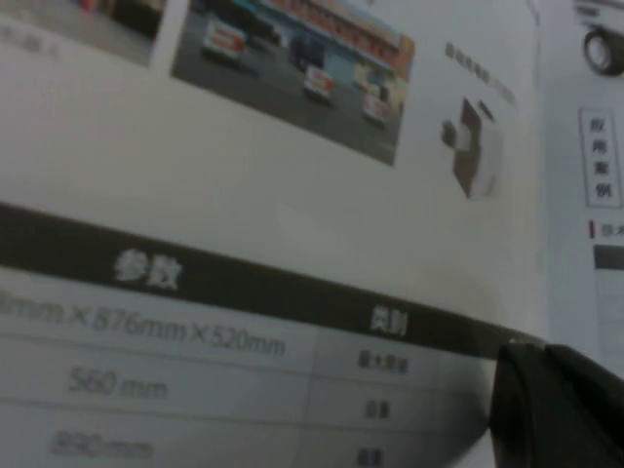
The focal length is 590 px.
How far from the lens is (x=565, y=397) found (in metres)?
0.09

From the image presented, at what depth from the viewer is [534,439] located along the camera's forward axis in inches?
3.05

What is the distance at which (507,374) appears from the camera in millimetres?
104

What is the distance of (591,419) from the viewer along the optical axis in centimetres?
8.3

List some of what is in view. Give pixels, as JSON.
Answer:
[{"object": "book", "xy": [245, 195]}]

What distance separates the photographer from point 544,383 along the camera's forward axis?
0.09 metres

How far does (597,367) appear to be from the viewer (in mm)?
100
